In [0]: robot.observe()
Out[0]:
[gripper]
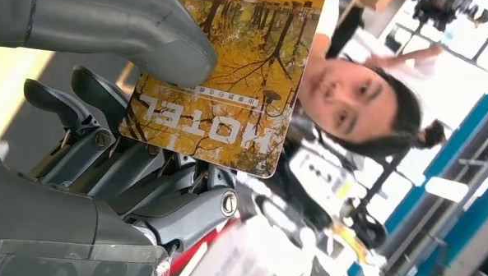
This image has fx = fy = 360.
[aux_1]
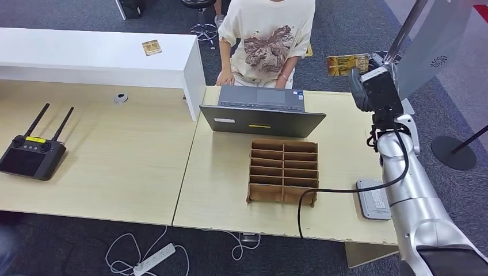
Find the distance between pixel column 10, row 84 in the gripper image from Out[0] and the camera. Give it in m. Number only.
0.50
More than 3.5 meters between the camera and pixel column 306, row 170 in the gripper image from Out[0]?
no
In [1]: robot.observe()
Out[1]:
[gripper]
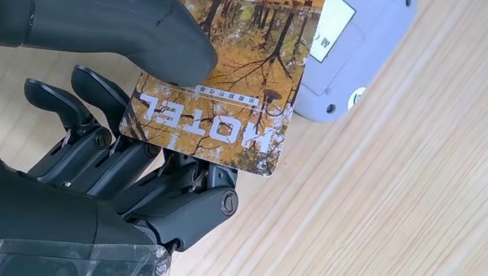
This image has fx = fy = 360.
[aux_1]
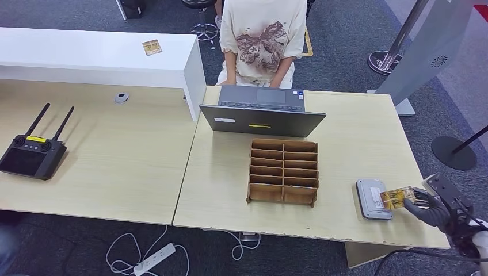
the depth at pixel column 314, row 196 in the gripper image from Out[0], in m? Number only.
1.84
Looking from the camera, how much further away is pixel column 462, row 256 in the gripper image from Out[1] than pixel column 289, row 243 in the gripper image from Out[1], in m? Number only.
0.04
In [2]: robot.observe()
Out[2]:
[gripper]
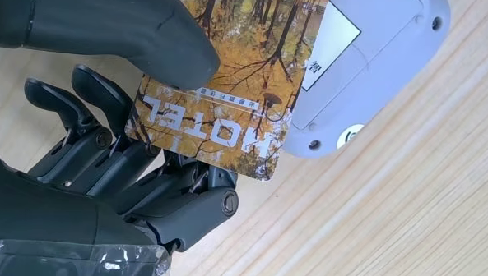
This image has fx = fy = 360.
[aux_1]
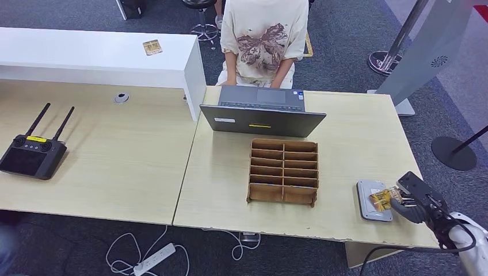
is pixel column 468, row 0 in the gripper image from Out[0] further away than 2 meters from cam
yes
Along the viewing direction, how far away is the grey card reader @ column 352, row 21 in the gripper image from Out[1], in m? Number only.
0.18
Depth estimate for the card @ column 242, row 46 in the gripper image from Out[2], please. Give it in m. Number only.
0.13
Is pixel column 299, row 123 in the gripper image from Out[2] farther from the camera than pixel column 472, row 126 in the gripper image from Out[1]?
no
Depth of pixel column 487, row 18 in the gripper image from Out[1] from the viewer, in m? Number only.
0.23
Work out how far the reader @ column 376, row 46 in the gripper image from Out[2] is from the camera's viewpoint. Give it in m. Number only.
0.14
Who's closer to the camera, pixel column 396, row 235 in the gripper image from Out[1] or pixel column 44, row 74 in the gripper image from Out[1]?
pixel column 44, row 74 in the gripper image from Out[1]
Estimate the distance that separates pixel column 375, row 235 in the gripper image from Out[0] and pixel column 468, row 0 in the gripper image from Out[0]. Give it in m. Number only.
2.82
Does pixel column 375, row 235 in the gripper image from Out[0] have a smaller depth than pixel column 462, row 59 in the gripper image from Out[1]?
no
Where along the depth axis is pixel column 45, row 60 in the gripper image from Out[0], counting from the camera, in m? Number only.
0.52
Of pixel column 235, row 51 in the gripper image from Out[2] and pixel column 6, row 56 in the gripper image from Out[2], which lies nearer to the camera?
pixel column 235, row 51 in the gripper image from Out[2]
